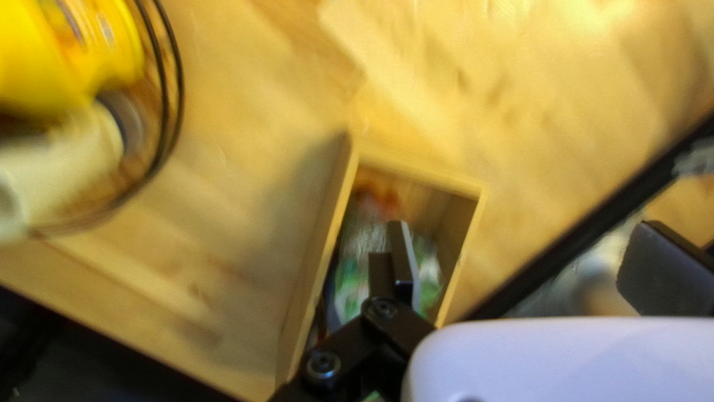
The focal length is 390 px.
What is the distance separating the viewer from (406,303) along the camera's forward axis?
0.368 feet

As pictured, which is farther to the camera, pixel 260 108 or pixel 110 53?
pixel 260 108

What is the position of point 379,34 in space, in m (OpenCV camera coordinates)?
(0.020, -0.142, 0.318)

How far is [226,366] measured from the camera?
0.469 metres

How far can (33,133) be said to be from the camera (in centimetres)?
20.2

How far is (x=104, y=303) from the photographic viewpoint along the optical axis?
1.339 ft

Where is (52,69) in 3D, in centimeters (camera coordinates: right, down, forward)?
(-14.2, -6.5, 18.2)

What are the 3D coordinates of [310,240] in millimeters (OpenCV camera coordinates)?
(-45, 32, 392)

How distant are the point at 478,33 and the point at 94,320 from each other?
18.67 inches

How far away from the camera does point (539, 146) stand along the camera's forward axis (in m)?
0.383

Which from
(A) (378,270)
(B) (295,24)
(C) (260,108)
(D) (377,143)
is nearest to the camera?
(A) (378,270)

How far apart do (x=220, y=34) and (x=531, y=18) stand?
255 millimetres

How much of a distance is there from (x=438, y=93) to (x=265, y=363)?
0.366 meters

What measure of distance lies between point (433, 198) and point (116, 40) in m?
0.284

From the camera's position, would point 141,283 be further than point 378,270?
Yes

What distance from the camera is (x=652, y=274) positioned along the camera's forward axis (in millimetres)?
134

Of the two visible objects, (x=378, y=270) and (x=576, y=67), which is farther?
(x=576, y=67)

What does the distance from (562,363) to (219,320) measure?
42.2 centimetres

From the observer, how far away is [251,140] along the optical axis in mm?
347

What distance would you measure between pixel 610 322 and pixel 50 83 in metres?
0.238

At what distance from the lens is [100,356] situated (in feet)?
1.841

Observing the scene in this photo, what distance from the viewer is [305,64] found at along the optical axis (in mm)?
323

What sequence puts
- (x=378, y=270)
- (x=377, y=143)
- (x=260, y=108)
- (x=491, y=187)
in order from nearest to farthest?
(x=378, y=270) < (x=260, y=108) < (x=377, y=143) < (x=491, y=187)
